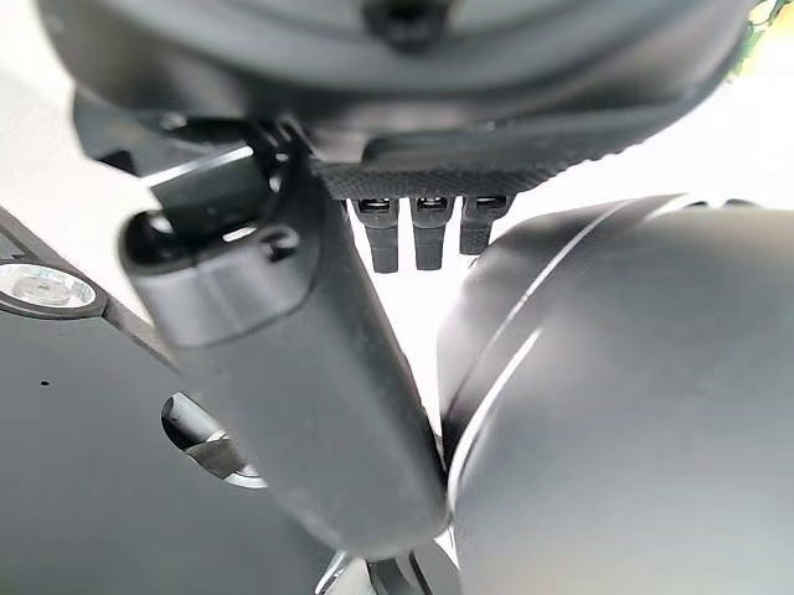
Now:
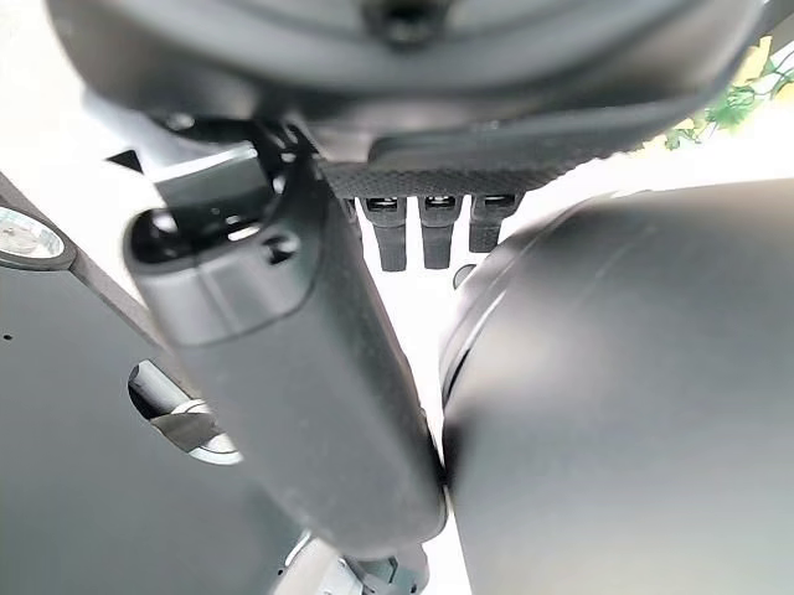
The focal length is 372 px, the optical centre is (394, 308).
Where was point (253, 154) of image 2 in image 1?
moved
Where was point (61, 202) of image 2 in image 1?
[88, 253]
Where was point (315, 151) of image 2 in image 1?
on the gripper
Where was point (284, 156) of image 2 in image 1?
on the gripper
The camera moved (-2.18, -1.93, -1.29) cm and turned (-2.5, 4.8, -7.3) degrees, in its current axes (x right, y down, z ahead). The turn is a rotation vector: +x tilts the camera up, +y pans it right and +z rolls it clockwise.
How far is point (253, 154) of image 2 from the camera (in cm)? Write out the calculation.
In image 1: it moved, so can't triangulate
Depth ~ 5.2 cm
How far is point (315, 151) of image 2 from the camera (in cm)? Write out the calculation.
In image 1: it moves with the camera, so can't triangulate
Depth ~ 6.1 cm
